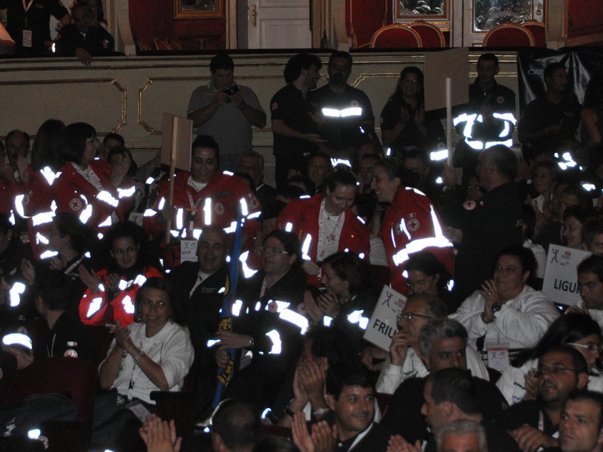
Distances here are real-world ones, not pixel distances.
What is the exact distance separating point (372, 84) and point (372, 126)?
7.22ft

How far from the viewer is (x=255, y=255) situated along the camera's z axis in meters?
7.79

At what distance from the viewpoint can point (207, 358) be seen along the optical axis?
674cm

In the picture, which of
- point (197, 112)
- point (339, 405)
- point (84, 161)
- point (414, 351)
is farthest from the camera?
point (197, 112)

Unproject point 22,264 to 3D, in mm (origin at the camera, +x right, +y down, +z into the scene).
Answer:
(-1995, 278, 7970)

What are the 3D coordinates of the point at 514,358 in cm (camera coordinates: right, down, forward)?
(109, 68, 589)

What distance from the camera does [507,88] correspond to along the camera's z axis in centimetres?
1188

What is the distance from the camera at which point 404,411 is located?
5.27m

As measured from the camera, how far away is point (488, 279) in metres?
6.71

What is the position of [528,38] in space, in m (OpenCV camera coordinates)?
(3.30, -2.73, 16.57)

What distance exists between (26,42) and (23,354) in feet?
23.2

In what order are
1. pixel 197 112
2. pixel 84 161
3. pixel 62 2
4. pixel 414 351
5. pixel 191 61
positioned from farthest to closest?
pixel 62 2
pixel 191 61
pixel 197 112
pixel 84 161
pixel 414 351

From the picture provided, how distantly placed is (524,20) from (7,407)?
1379 cm

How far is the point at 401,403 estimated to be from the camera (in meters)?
5.31

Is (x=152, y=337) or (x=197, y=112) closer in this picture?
(x=152, y=337)

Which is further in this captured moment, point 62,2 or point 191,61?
point 62,2

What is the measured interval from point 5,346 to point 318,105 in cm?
542

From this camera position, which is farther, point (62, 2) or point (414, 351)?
point (62, 2)

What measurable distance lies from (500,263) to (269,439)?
2.50m

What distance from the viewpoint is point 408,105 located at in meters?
11.5

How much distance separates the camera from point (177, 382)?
6368 millimetres

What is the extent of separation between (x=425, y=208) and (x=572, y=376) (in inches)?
104

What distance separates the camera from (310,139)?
11207 millimetres
